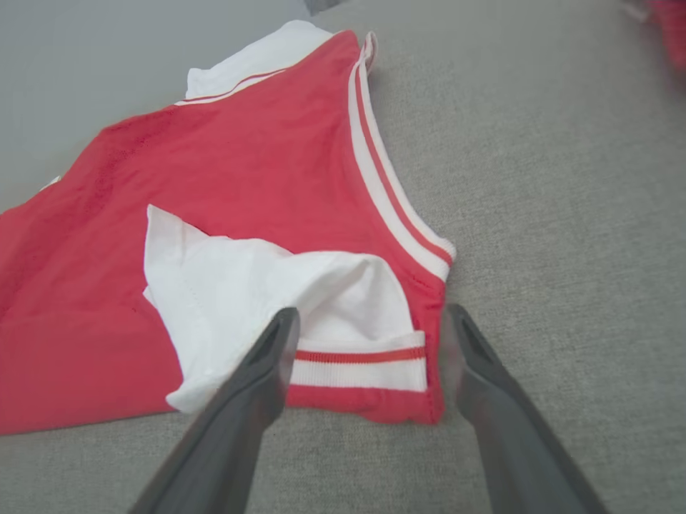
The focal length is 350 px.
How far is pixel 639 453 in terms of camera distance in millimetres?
90

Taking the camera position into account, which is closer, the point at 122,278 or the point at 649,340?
the point at 649,340

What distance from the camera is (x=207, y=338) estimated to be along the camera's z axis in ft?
0.47

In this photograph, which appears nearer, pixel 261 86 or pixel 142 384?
pixel 142 384

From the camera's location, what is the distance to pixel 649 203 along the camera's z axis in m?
0.12

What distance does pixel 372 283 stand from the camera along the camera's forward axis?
0.404 ft

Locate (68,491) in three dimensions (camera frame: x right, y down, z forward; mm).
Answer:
(-141, 120, 173)

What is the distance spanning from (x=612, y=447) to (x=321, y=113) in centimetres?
21.3

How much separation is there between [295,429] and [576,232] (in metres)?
0.13

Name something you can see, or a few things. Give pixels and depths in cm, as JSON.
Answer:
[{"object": "striped cuff", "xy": [358, 365], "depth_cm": 12.2}]

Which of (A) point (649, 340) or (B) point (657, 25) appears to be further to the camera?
(B) point (657, 25)

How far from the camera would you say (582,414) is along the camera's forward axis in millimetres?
100

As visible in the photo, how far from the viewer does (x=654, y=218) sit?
0.12m

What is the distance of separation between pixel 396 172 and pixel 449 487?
13.8 cm

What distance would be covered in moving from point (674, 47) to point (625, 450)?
155 mm

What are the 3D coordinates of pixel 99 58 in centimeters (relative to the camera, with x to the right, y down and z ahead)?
(-45.2, -36.9, 69.6)

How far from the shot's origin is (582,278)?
11.8 centimetres

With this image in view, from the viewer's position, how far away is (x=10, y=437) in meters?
0.21
